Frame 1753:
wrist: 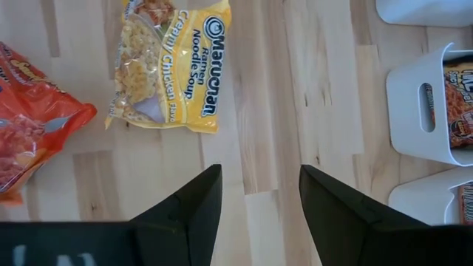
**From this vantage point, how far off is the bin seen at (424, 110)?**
The camera is 28.8cm from the bin seen at (424, 110).

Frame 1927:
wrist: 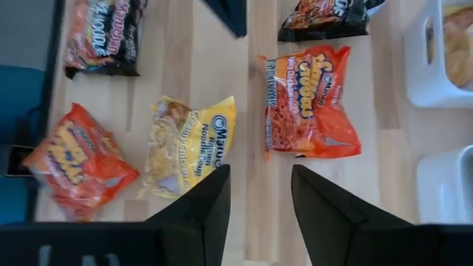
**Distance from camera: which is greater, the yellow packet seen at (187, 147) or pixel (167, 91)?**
Pixel (167, 91), I'd say.

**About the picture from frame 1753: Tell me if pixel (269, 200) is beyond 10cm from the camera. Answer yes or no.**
yes

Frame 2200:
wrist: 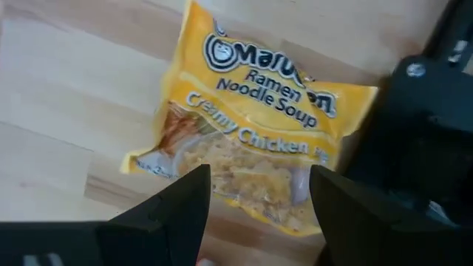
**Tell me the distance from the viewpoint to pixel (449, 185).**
Roughly 12.8cm.

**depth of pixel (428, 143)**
Close to 15.0cm.

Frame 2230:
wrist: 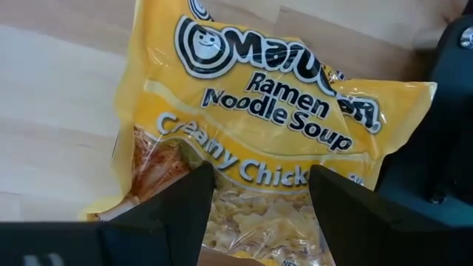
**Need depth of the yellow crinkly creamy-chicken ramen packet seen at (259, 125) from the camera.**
I'd estimate 9.7cm.

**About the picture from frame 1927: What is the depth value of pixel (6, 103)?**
Roughly 36.5cm.

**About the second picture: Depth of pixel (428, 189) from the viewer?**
The camera is 27.2cm from pixel (428, 189).

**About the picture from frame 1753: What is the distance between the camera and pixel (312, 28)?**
Somewhere near 31.1cm.

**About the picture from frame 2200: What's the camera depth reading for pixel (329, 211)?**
It's about 8.7cm away.

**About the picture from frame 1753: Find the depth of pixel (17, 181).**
Approximately 20.5cm.

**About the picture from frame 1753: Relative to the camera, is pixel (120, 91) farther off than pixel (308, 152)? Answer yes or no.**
no

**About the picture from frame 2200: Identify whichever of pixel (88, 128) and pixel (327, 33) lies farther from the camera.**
Pixel (88, 128) is the farther one.

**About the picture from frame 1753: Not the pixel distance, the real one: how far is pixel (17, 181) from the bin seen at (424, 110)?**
Close to 42.9cm.

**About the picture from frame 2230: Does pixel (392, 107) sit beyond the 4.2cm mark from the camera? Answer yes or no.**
yes

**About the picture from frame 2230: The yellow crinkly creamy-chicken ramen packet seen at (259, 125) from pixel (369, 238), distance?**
Roughly 5.3cm in a straight line.

